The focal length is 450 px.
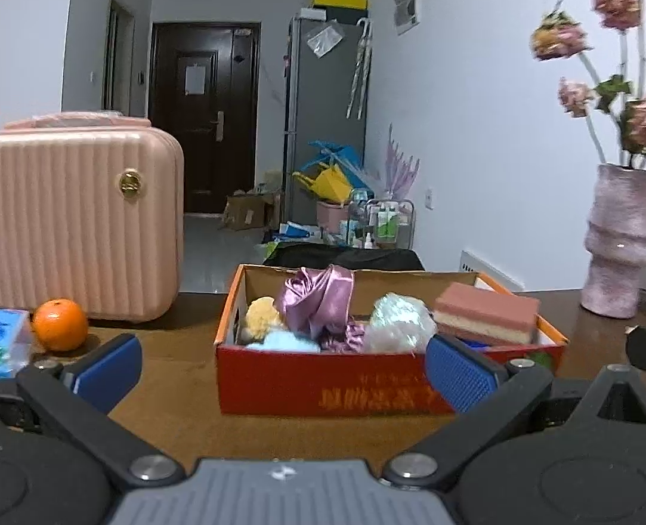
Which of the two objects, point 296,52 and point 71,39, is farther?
point 296,52

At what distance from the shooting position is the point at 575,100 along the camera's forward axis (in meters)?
0.601

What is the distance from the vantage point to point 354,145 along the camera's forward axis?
3.086m

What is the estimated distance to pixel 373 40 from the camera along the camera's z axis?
2.795 m

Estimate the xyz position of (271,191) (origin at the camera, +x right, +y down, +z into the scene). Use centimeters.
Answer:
(-53.5, -73.7, 456.8)

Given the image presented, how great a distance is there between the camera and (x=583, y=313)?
2.111 feet

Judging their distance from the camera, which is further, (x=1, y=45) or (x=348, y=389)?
(x=1, y=45)

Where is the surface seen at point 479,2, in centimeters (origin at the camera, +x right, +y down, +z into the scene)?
(60.8, -94.7, 138.7)

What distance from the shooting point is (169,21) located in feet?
13.413

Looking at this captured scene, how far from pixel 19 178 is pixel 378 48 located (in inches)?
106.61

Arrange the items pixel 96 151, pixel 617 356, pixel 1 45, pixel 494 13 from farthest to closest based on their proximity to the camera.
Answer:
pixel 1 45 → pixel 494 13 → pixel 617 356 → pixel 96 151

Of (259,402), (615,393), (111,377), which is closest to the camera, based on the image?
(615,393)

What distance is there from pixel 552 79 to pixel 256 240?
3091mm

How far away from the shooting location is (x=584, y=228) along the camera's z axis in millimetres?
991

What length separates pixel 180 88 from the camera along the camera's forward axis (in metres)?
4.350

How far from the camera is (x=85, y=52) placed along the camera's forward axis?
2488mm

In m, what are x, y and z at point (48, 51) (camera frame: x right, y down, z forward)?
(-1.657, -1.264, 2.111)

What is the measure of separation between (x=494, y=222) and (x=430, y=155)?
0.645 metres

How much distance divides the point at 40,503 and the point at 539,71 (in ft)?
4.587

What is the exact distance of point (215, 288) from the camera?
279.4cm

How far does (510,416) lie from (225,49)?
4930mm

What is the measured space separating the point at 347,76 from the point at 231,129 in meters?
2.028
